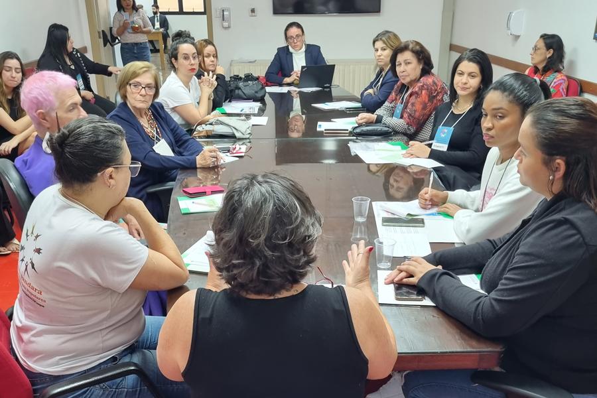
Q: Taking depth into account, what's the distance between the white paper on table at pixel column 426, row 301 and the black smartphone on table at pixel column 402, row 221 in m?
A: 0.53 m.
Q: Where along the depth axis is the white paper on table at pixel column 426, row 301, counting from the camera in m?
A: 2.33 m.
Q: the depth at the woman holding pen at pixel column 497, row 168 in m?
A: 2.92 m.
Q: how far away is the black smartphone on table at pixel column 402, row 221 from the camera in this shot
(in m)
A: 2.81 m.
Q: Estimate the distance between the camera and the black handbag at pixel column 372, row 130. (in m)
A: 4.09 m.
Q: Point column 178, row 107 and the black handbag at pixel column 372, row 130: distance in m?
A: 1.18 m.
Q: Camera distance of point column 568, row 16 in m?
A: 5.21 m.
